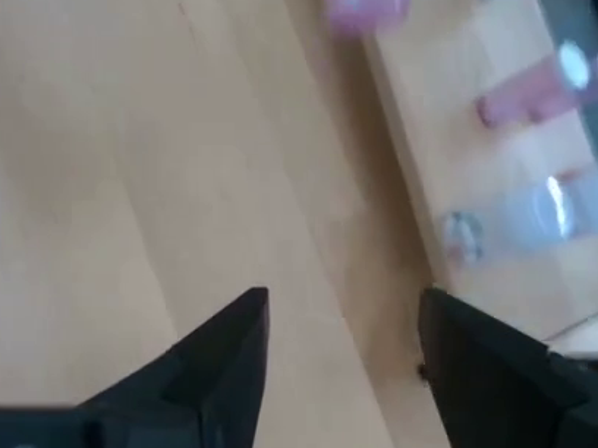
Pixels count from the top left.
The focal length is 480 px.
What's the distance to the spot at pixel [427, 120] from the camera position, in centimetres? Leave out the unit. 28.9
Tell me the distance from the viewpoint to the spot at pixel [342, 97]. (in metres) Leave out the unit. 0.322
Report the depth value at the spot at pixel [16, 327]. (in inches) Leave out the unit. 8.0
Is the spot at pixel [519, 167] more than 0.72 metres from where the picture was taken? No
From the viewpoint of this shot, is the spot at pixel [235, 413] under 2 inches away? No
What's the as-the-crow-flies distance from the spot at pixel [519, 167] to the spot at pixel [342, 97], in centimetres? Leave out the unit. 13.0
